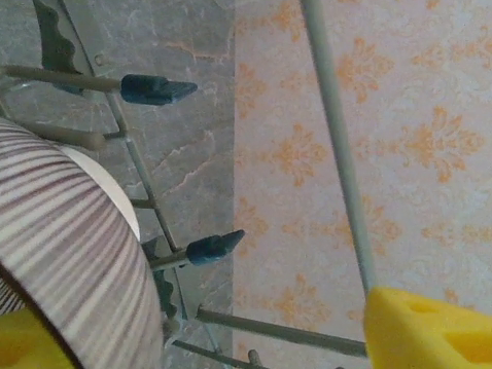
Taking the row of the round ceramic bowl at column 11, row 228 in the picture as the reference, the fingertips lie below it.
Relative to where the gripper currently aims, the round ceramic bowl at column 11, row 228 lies 0.03 m left and 0.04 m up.
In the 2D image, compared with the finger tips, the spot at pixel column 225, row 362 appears lower.
